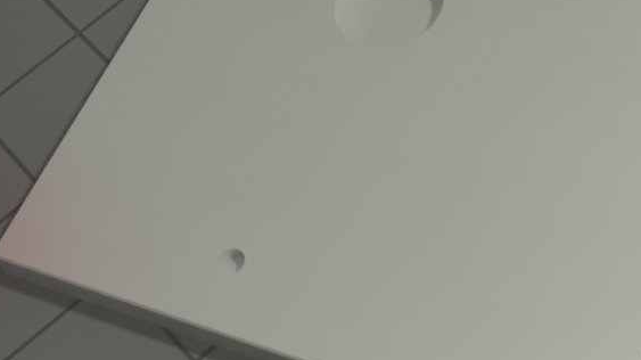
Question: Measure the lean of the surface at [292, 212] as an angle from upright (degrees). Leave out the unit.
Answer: 90

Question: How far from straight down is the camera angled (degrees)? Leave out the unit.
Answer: 36

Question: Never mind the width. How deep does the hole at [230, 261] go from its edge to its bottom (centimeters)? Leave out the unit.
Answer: 0.3

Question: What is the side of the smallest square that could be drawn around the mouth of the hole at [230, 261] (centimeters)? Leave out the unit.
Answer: 0.6

